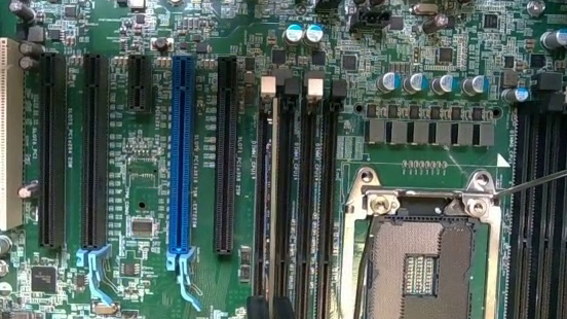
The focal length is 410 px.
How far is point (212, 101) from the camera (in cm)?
19.3
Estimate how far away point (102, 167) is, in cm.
19.2
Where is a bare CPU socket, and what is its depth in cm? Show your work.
Location: (419, 278)
Edges: (370, 273), (468, 278)
Size in pixels = √((468 − 370)² + (278 − 273)²) = 98 px
Actual size ≈ 4.8 cm
Distance from the camera = focal length × actual size / size in pixels = 410 × 4.8 / 98 = 20.1 cm
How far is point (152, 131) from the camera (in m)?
0.193
